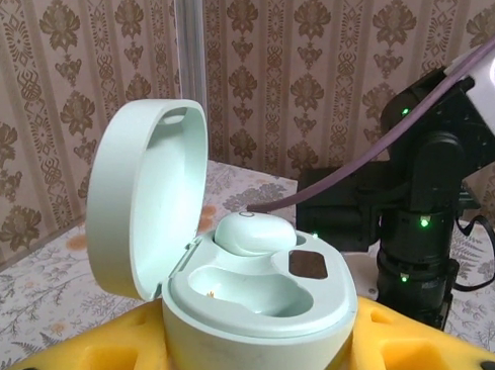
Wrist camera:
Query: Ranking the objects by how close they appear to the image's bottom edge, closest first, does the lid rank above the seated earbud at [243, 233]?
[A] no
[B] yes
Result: A
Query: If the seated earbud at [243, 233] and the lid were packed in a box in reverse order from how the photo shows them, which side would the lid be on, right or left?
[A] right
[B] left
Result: A
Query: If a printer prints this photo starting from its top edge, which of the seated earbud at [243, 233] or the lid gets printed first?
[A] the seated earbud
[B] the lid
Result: B
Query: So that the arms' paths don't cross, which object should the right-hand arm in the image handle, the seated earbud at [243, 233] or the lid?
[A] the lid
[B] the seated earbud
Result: B
